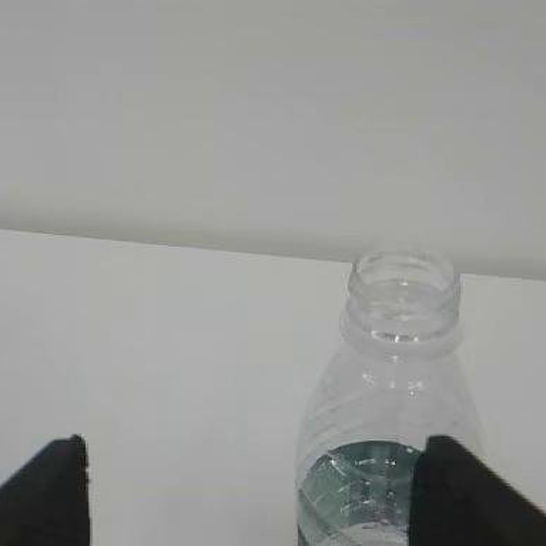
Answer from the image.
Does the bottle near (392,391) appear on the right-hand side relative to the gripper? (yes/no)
yes
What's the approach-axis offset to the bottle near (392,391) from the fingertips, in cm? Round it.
~7 cm
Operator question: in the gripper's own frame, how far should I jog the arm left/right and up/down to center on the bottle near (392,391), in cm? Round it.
right: 4 cm, down: 3 cm
